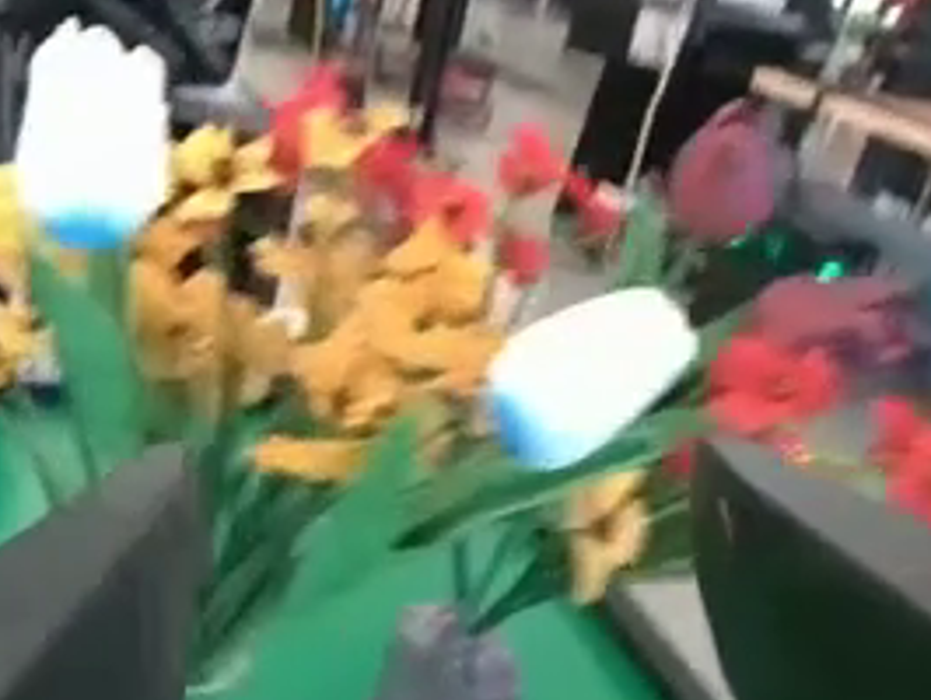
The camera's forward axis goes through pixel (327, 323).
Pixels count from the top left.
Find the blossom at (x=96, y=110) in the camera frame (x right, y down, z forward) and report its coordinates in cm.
(-5.0, -4.4, 25.0)
